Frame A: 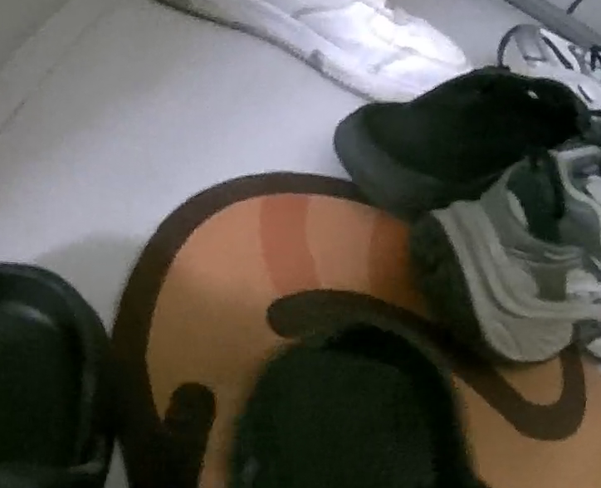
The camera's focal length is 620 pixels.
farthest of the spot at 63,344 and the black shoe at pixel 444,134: The black shoe at pixel 444,134
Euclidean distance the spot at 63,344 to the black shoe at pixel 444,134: 0.293 m
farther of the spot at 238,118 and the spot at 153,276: The spot at 238,118
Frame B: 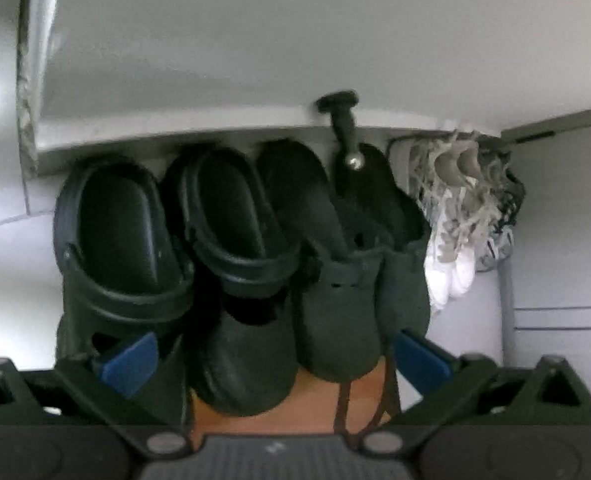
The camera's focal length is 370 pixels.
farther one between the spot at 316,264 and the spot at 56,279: The spot at 316,264
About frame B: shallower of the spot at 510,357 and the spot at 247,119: The spot at 247,119
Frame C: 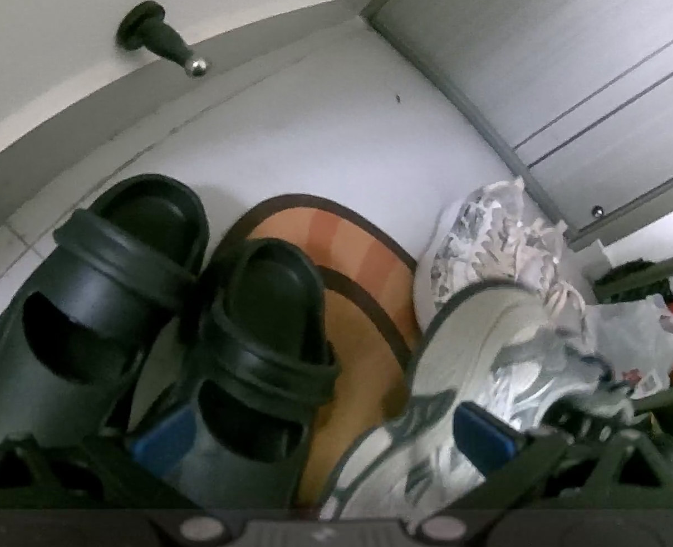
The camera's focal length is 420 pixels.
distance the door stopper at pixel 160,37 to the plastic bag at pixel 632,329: 0.871 m
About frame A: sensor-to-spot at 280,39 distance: 0.461 m
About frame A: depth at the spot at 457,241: 0.308 m
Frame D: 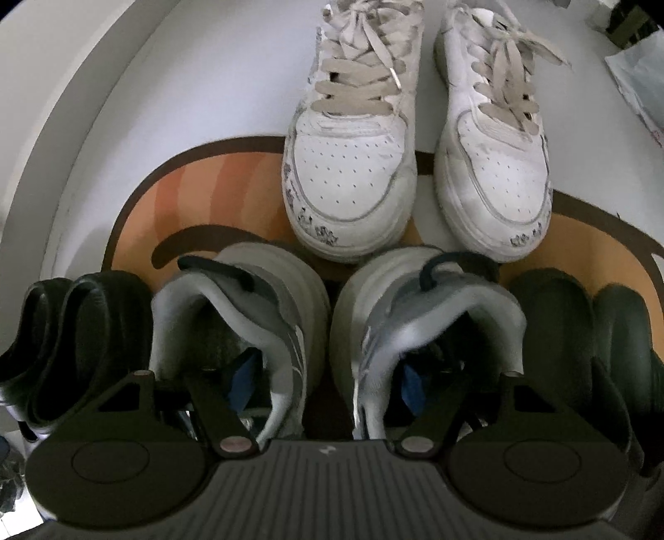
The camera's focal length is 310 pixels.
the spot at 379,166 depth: 0.184 m
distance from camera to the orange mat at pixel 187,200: 0.258 m
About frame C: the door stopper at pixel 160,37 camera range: 0.233 m
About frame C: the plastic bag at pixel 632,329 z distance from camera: 0.665 m
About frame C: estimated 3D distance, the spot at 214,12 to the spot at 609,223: 0.903 m
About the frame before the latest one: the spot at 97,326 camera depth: 0.168 m
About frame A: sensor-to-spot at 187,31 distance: 0.442 m
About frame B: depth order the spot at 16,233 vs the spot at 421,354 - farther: The spot at 16,233
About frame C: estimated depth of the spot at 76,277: 0.167 m
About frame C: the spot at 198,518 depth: 0.057 m
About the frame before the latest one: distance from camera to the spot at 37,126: 0.199 m
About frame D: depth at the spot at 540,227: 0.184 m
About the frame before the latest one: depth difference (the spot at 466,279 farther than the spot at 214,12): 0.107 m
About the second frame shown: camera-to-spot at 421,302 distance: 0.468 m
